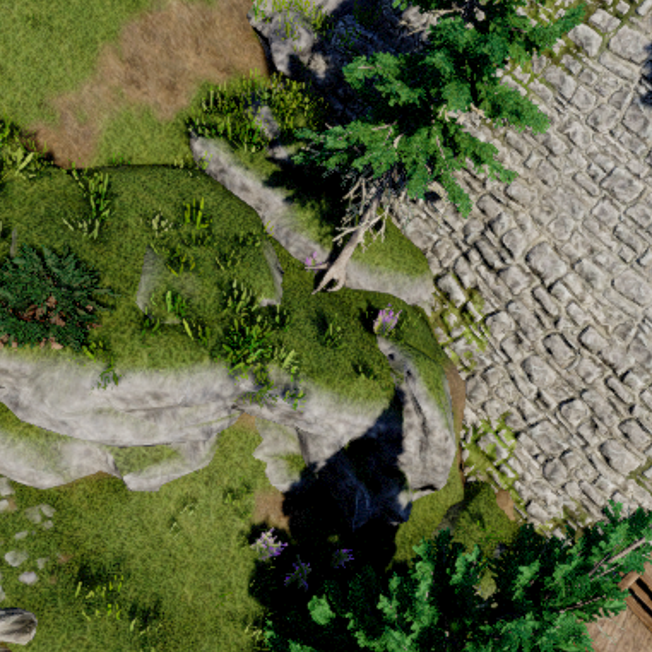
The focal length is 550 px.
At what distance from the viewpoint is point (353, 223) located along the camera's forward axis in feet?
45.8

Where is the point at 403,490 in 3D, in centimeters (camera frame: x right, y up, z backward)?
(168, -356, -1150)

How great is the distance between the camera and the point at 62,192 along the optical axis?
1169 centimetres

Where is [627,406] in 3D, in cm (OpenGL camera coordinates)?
(701, -189, -1224)

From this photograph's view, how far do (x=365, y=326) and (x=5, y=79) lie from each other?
908 cm

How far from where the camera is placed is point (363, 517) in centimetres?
1150

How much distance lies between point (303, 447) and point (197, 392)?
2790 mm

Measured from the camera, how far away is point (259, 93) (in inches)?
588

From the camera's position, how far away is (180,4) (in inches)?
600

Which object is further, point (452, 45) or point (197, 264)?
point (197, 264)

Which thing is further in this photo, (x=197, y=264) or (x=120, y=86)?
(x=120, y=86)

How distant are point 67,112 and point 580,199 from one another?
38.3 feet

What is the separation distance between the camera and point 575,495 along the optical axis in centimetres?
1308

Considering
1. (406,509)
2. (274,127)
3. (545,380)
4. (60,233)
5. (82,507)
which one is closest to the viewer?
(82,507)

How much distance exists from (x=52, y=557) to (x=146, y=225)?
21.5 ft

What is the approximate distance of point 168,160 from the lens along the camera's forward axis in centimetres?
1394

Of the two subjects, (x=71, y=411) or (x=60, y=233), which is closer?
(x=71, y=411)

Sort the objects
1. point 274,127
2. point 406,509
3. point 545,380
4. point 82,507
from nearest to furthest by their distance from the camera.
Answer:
point 82,507, point 406,509, point 545,380, point 274,127

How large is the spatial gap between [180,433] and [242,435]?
1608mm

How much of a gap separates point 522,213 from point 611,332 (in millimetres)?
3542

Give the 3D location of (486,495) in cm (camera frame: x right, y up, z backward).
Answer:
(421, -444, -1381)

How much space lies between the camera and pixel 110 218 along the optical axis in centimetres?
1164

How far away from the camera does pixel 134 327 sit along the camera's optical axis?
9.84m
